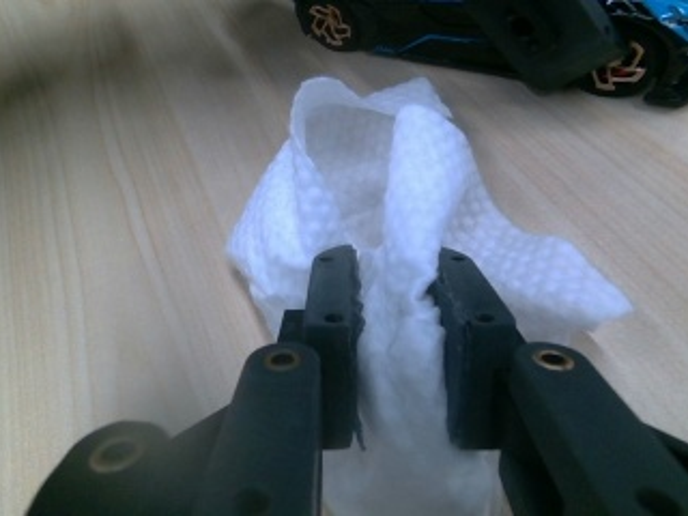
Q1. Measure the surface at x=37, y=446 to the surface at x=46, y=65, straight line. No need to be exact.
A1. Around 18 centimetres, point to point.

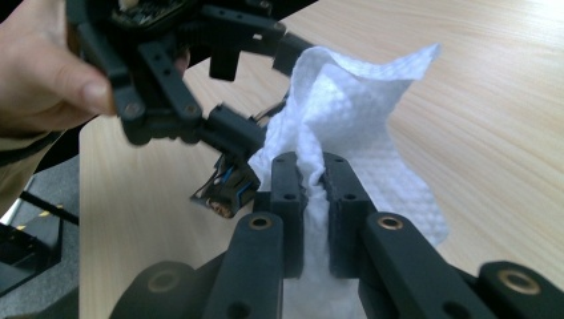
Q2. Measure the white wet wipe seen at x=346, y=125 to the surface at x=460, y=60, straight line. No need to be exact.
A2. Around 29 centimetres, point to point.

